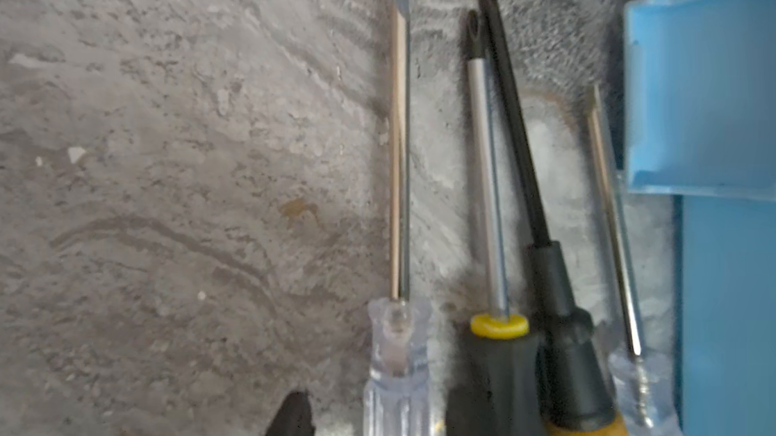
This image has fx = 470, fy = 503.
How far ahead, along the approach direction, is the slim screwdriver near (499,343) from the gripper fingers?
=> 1.9 centimetres
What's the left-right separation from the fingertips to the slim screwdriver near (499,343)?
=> Right: 3.0 centimetres
